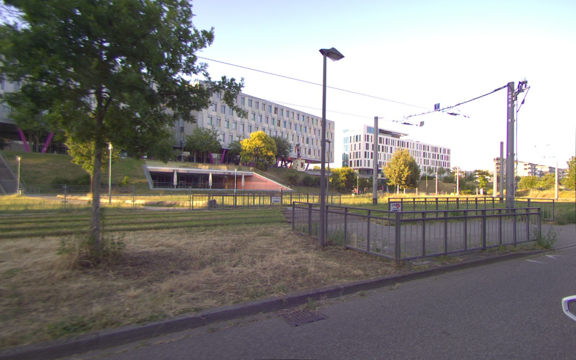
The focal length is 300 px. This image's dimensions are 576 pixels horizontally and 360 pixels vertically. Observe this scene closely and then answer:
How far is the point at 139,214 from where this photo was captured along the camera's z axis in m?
11.6

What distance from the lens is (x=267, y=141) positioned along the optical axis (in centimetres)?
6995

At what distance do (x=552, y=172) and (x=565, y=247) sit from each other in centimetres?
5538

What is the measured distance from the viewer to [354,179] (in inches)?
2904

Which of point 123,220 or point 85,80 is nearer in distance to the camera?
point 85,80

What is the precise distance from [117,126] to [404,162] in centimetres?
6147

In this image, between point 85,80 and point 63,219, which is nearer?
point 85,80

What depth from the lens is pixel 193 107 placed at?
5.16 m

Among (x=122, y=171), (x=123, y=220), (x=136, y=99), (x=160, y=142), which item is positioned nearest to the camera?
(x=136, y=99)

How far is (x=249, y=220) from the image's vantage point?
33.2 feet

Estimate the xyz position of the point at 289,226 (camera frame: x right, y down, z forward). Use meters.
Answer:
(-0.04, 1.32, 9.25)

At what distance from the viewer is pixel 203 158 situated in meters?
69.5

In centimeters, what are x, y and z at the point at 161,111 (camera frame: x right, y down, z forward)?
(-202, -107, 464)

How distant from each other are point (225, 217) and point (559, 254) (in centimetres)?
952

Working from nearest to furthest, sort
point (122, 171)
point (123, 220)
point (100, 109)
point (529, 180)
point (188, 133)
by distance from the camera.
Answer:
point (100, 109) < point (123, 220) < point (122, 171) < point (188, 133) < point (529, 180)

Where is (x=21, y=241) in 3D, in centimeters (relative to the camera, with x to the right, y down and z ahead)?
(-564, 119, 621)

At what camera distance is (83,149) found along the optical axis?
3018 cm

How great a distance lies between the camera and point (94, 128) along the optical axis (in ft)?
16.7

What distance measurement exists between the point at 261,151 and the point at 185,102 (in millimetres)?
63166

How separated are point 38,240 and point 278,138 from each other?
7394 cm

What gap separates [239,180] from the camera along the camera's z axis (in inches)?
2738

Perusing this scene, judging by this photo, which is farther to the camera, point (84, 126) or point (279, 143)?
point (279, 143)

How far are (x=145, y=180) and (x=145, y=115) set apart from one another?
50.6 metres
